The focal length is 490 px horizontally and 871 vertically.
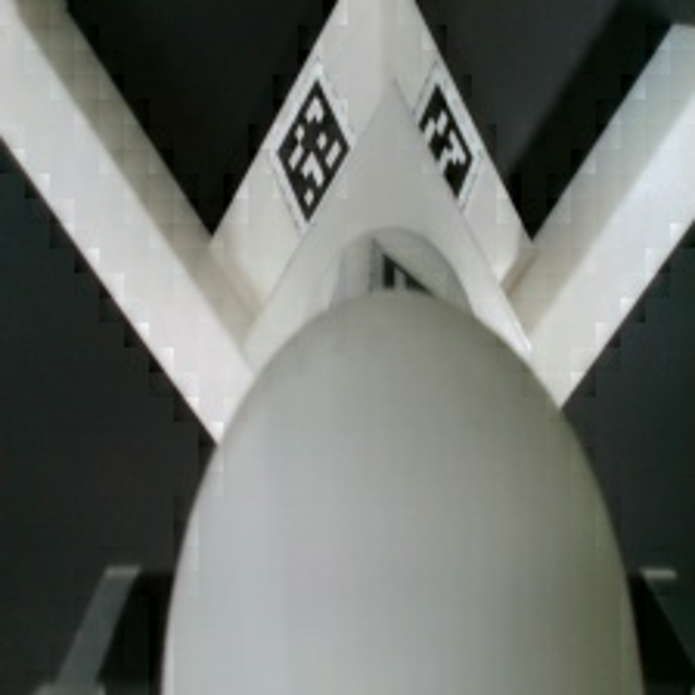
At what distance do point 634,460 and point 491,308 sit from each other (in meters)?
0.127

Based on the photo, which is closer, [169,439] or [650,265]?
[650,265]

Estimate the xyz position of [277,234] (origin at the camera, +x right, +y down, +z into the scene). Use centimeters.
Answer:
(-2.7, -2.2, 17.5)

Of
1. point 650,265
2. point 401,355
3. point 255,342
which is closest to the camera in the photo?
point 401,355

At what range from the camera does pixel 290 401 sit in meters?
0.061

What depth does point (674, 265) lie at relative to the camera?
198 mm

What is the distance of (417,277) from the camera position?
0.109 metres

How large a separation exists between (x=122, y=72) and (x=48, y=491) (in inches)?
4.17

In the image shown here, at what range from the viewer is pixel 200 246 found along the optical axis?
174 mm

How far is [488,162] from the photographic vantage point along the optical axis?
0.177m

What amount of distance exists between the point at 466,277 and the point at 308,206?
0.062m

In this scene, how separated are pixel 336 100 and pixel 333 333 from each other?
10.9cm

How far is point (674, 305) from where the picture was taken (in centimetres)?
20.2

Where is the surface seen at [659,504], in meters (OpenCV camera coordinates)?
(0.138, 0.041, 0.222)

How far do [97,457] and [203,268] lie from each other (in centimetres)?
7.8

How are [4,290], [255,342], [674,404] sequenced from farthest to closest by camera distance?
[674,404], [4,290], [255,342]

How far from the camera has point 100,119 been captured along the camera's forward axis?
15.4 cm

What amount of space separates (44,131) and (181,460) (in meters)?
0.090

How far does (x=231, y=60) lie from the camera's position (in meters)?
0.175

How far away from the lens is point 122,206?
0.151m

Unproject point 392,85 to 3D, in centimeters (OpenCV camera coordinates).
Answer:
(1.0, -3.5, 12.0)

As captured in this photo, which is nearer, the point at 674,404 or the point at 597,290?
the point at 597,290

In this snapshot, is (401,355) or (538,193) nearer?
(401,355)
